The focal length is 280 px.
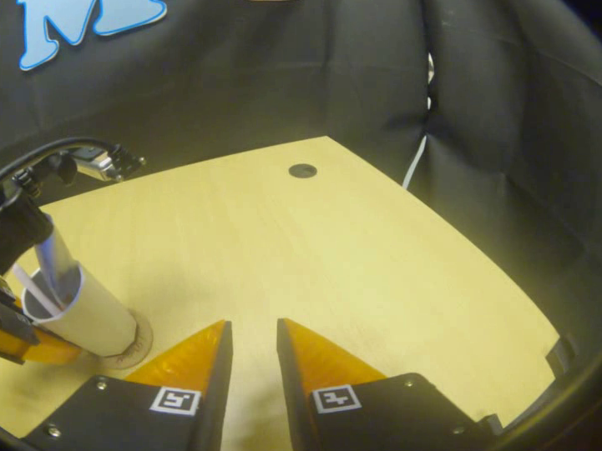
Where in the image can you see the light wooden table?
[306, 252]

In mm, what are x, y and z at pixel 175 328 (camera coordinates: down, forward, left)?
(134, 268, 137)

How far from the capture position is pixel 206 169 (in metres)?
0.541

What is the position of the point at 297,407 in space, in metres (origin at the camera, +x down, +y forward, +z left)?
(0.072, 0.077, -0.003)

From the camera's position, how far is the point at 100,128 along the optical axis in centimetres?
41.4

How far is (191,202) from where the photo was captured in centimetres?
45.8

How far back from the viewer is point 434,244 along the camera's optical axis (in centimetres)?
38.1

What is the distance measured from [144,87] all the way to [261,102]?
0.790 ft

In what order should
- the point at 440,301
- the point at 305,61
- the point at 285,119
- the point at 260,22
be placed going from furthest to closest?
the point at 285,119
the point at 305,61
the point at 260,22
the point at 440,301

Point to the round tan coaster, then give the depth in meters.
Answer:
(139,350), 0.227 meters

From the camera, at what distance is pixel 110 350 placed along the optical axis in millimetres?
200

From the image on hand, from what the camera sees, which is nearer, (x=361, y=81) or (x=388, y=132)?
(x=361, y=81)

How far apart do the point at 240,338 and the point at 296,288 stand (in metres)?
0.097

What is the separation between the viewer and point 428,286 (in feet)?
1.064

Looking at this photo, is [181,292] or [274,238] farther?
[274,238]

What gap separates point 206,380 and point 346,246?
1.029ft

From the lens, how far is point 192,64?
40.4 centimetres

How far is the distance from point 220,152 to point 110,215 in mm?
279

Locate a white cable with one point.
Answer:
[415,160]

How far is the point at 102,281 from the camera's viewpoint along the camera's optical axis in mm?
308

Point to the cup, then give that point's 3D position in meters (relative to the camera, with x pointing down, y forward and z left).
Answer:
(98, 314), at (0.089, 0.178, 0.171)
